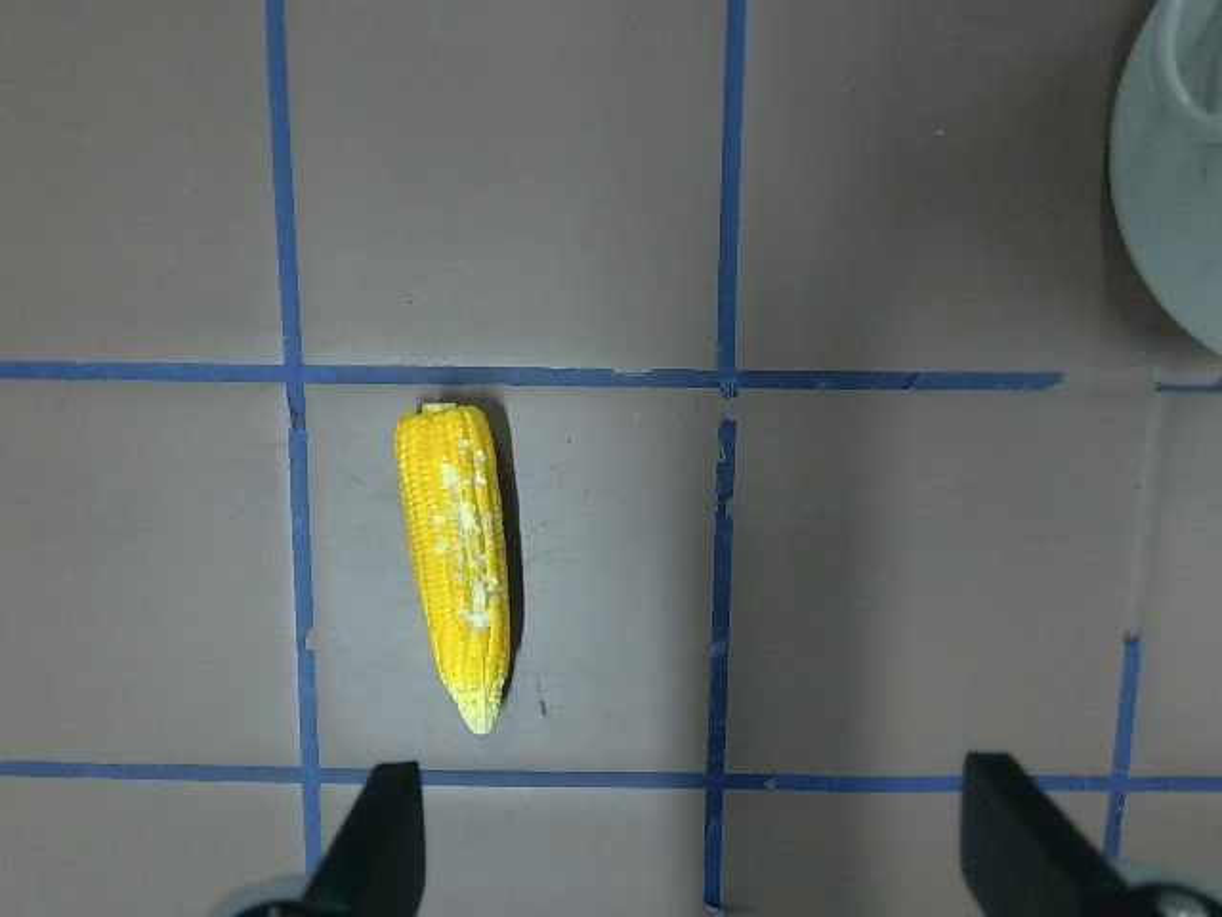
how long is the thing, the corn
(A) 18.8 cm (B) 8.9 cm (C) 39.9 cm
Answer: A
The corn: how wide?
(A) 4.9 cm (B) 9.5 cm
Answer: A
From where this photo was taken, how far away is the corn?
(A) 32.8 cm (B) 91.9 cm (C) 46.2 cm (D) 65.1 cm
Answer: C
